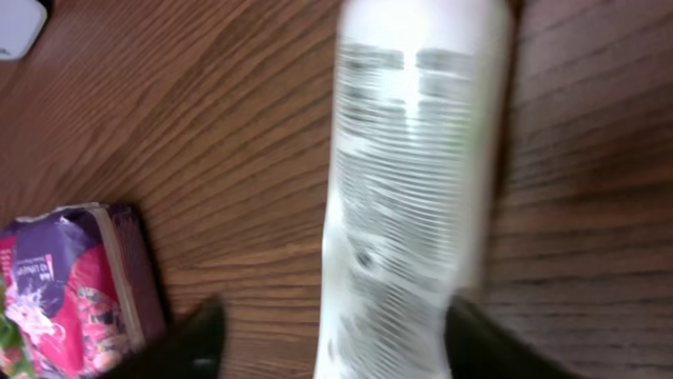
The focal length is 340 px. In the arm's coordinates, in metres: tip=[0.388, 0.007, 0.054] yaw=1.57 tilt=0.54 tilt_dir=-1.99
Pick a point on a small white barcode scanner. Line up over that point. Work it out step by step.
Small white barcode scanner: pixel (17, 36)
Going straight down, the gripper lands at: (393, 251)
Offset right in the picture ≈ -0.316 m
Offset up in the picture ≈ 0.113 m
Picture right, in the arm's axes = (cos(yaw), sin(yaw)) = (cos(1.57), sin(1.57)) = (0.001, 1.000)
Picture up, in the arm's axes = (-sin(yaw), cos(yaw)) = (-1.000, 0.001)
Move = offset right × picture right + offset up × picture up = -0.316 × (0.001, 1.000) + 0.113 × (-1.000, 0.001) = (-0.113, -0.316) m
Goal = tip + move = (0.388, 0.007) + (-0.113, -0.316) = (0.275, -0.309) m
Length of the move = √((-0.113)² + (-0.316)²) = 0.336 m
Lined up to begin with (within 0.02 m)? 0.336 ≥ 0.02, so no
